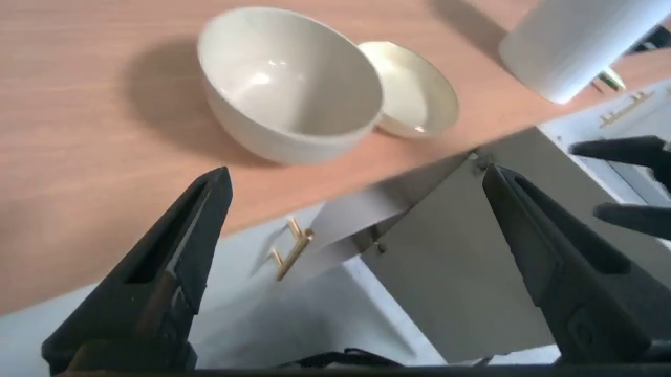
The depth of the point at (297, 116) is 12.8 inches.
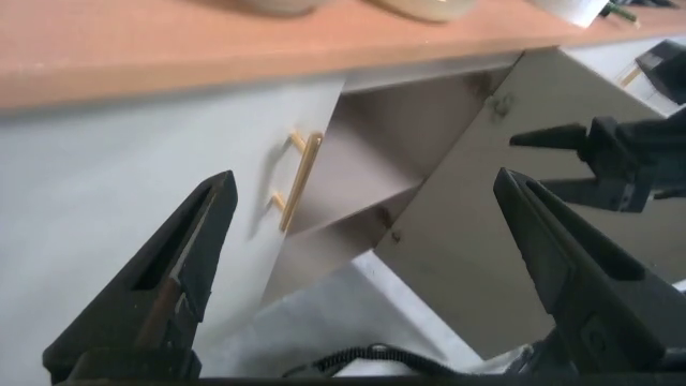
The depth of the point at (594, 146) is 14.5 inches.
